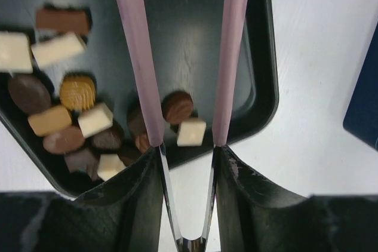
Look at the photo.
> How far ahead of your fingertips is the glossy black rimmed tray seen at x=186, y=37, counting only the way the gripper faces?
approximately 12.2 cm
